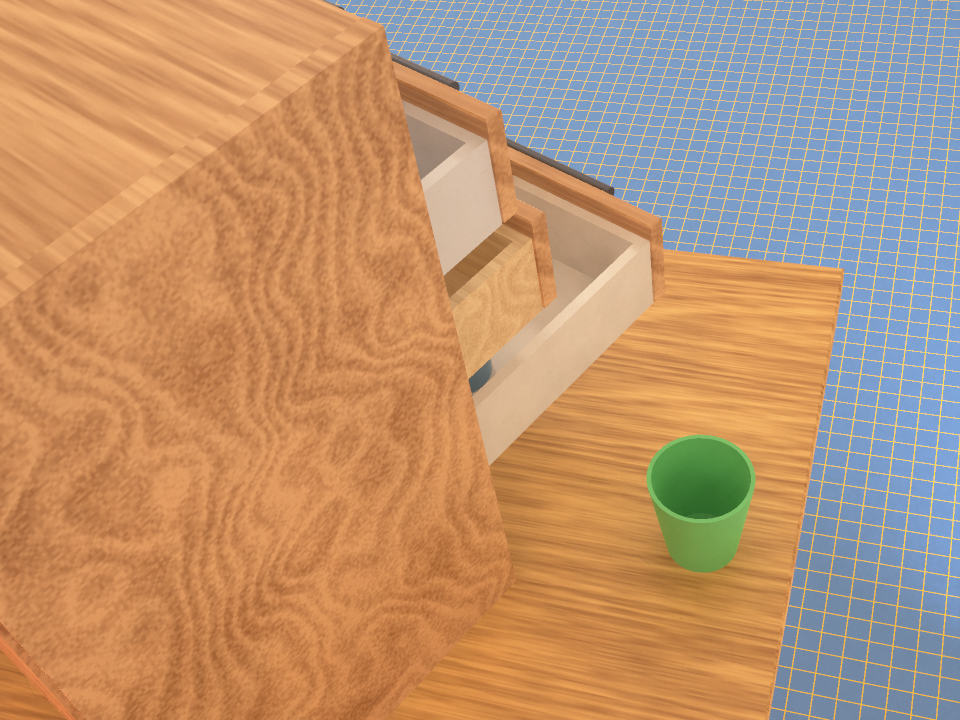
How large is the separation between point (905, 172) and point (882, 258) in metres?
0.212

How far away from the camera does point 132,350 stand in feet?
1.690

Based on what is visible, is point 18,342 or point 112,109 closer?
point 18,342

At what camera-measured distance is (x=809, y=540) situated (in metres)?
1.698

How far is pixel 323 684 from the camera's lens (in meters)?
0.752

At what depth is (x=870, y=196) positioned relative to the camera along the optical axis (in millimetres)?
2108

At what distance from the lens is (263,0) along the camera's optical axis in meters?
0.568

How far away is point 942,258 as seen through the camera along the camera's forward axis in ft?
6.542

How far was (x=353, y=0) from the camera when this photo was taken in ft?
8.955

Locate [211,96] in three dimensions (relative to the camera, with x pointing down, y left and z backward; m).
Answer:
(-0.111, 0.113, -0.525)

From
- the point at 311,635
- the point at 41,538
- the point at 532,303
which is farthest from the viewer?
the point at 532,303

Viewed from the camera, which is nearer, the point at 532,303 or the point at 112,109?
the point at 112,109

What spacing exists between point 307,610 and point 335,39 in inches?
12.82

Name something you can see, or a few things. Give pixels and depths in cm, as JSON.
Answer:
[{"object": "cup", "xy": [701, 493], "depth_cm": 88.4}]

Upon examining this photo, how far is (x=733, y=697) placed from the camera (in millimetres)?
809

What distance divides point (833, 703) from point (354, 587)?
1.006 metres

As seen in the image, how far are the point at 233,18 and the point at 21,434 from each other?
20.8 cm

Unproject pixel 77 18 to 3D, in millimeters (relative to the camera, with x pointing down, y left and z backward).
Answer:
(-159, 187, -581)
